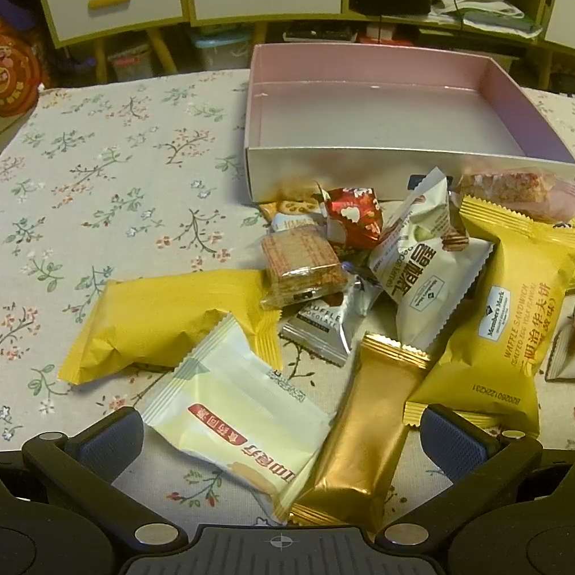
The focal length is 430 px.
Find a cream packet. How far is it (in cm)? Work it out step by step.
Pixel: (226, 408)
Opposite edges: (181, 362), (298, 474)
Size in pixels = sqrt((298 - 181)**2 + (474 - 362)**2) = 162 px
Real size ~ 7.4 cm
Distance = focal length * real size / size in pixels = 430 * 7.4 / 162 = 19.6 cm
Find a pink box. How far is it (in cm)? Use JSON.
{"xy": [334, 115], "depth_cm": 36.4}
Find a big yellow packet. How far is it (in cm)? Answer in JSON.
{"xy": [493, 357], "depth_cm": 17.3}
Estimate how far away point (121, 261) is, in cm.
27.8
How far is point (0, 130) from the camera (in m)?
1.047
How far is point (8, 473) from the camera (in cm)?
8.0
